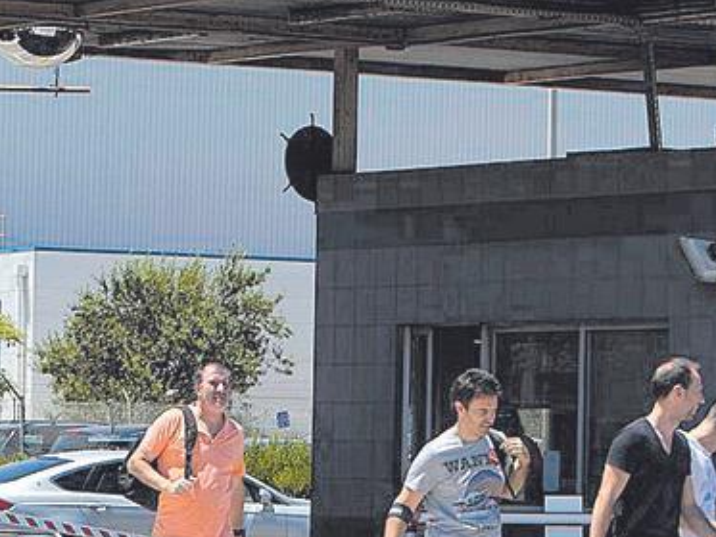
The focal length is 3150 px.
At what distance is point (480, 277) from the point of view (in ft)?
77.7

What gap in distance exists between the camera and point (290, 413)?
78.5m

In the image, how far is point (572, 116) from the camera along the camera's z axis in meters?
71.7

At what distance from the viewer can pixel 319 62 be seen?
27984 mm

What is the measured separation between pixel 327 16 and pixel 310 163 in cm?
157

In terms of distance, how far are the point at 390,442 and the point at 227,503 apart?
894cm

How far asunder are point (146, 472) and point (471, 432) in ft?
6.42

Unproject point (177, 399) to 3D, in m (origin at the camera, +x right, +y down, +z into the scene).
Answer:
(-4.03, 2.94, 70.36)

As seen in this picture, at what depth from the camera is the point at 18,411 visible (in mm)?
71917

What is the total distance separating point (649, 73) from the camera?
25.5 m

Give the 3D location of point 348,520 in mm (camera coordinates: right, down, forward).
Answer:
(-76, 1987, 24814)

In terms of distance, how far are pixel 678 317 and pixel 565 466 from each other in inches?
70.4

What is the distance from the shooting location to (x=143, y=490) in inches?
617

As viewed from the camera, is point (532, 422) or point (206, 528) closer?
point (206, 528)

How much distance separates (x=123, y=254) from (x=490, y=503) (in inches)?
2476

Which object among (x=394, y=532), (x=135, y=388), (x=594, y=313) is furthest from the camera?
(x=135, y=388)

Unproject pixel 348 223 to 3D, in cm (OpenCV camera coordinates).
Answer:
(-8, -36, 2505)

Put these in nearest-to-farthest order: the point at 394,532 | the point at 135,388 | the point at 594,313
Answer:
the point at 394,532, the point at 594,313, the point at 135,388

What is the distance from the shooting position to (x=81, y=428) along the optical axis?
2117 inches

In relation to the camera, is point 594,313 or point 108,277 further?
point 108,277

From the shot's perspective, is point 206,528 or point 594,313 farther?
point 594,313

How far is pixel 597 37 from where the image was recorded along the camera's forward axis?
25.4 metres

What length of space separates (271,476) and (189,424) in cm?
4138
